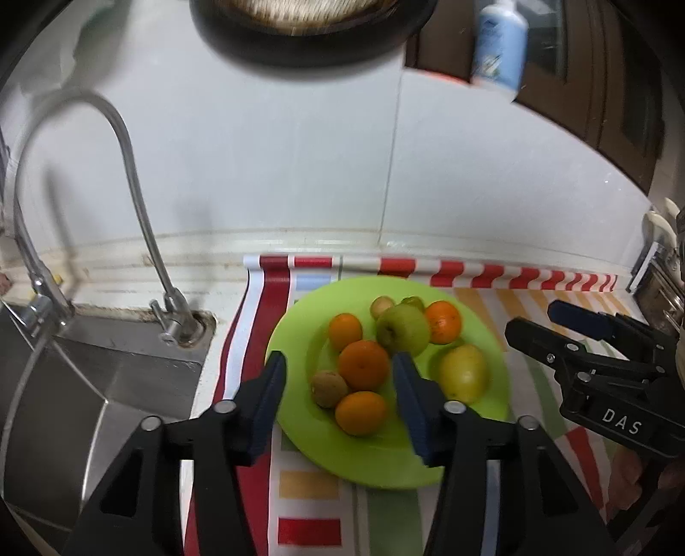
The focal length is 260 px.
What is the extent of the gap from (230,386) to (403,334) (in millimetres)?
154

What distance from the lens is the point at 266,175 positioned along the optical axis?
0.247 meters

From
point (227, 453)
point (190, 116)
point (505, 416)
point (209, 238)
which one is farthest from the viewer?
point (209, 238)

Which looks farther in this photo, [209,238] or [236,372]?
[209,238]

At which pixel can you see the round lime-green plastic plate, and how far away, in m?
(300, 436), 0.161 m

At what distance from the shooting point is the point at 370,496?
0.455 feet

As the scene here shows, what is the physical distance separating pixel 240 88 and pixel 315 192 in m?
0.139

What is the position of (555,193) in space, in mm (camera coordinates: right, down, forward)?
(302, -137, 255)

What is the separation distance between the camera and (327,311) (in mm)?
262

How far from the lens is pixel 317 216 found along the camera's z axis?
283mm

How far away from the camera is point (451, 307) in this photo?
234 millimetres

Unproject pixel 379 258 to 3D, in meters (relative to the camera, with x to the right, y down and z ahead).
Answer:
(0.046, -0.036, 0.293)

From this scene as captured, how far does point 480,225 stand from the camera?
29.3 centimetres

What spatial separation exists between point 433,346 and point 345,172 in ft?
0.646

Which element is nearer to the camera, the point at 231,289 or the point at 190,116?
the point at 190,116

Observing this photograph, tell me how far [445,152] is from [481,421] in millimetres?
260

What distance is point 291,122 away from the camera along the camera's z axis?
21.2cm

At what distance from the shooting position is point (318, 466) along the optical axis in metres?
0.154
